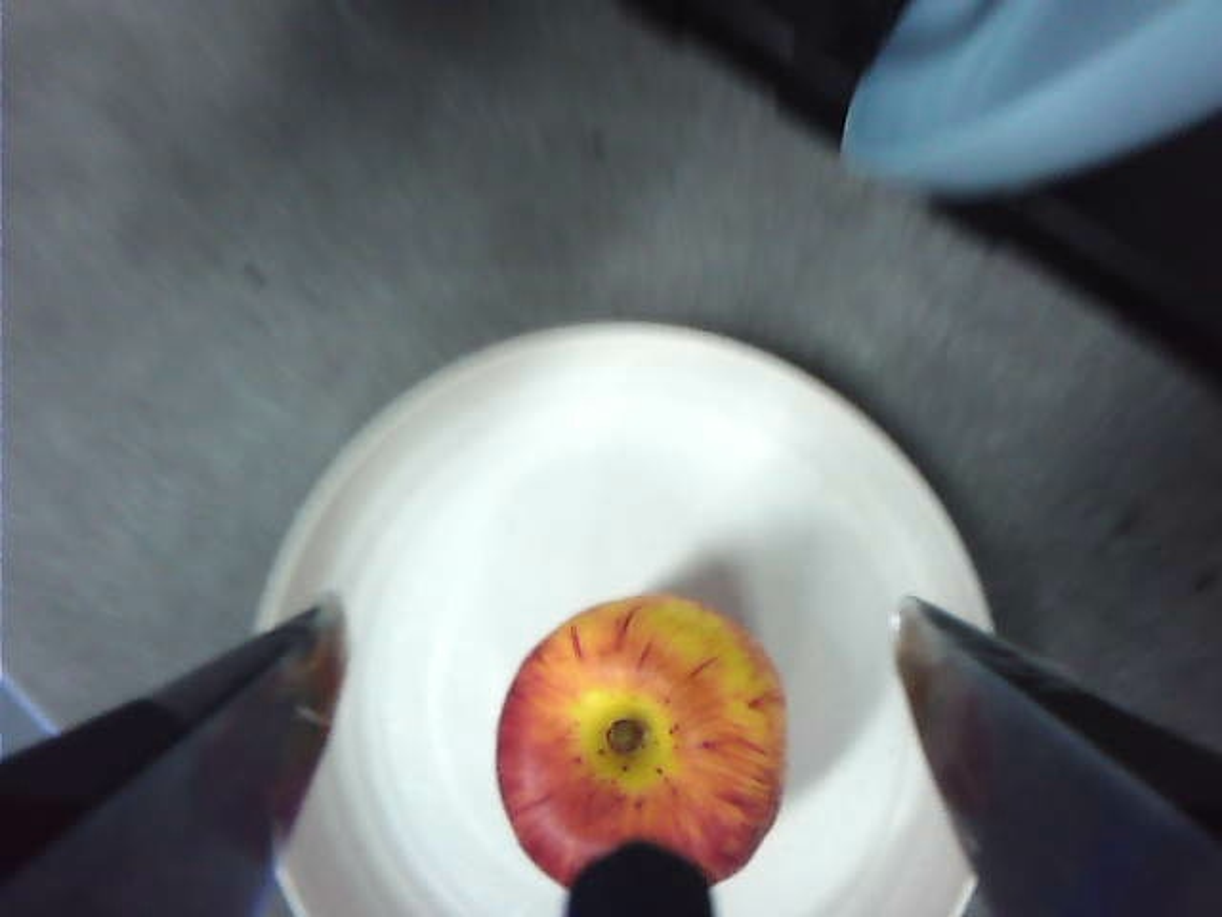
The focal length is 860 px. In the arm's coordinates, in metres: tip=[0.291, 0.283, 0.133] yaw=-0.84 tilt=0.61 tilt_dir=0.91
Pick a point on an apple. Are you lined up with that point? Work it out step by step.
Apple: pixel (642, 761)
Spot straight below the gripper: (654, 633)
Error right in the picture: about -0.003 m
Error up in the picture: about -0.027 m
Picture right, in the arm's axes = (cos(yaw), sin(yaw)) = (cos(-0.84), sin(-0.84)) = (0.667, -0.745)
Picture up, in the arm's axes = (-sin(yaw), cos(yaw)) = (0.745, 0.667)
Move = error right * picture right + error up * picture up = -0.003 * (0.667, -0.745) + (-0.027) * (0.745, 0.667) = (-0.022, -0.016) m
Goal = tip + move = (0.291, 0.283) + (-0.022, -0.016) = (0.269, 0.267) m
Length of the move = sqrt((-0.022)^2 + (-0.016)^2) = 0.027 m
Lined up (within 0.02 m)? 0.027 >= 0.02, so no
